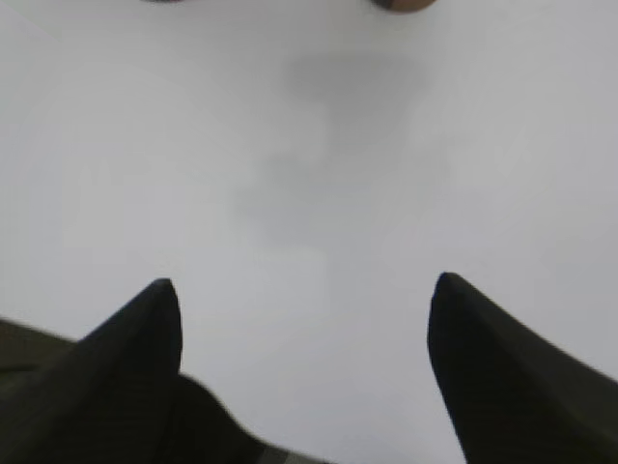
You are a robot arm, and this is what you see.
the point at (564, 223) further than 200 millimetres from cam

yes

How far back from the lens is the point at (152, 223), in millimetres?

~292 millimetres

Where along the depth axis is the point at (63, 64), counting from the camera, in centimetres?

~30.6 centimetres

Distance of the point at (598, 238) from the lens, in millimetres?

~261 millimetres

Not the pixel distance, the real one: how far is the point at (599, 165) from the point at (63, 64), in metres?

~0.328 metres

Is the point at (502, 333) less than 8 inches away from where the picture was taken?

yes

